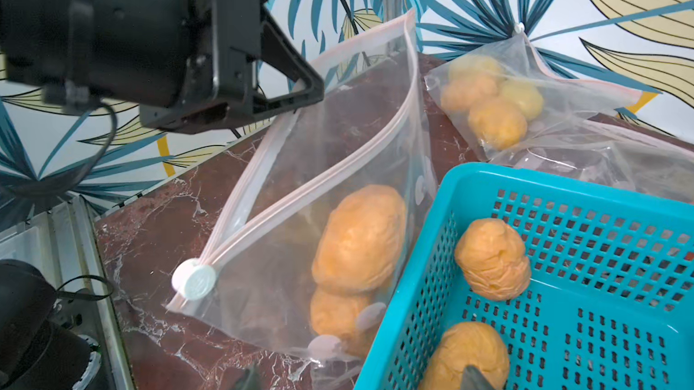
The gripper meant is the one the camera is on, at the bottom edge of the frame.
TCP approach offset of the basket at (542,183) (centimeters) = 19.6
